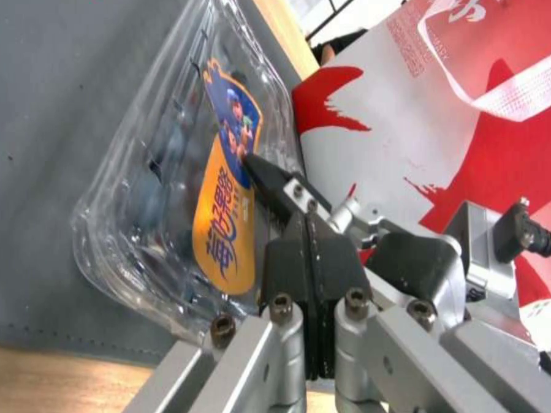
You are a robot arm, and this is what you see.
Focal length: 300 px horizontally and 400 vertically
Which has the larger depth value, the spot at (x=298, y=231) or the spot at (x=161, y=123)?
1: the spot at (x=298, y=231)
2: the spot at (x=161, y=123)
2
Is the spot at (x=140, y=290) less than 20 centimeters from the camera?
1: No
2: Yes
2
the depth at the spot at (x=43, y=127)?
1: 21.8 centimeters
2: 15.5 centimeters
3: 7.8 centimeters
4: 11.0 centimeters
4
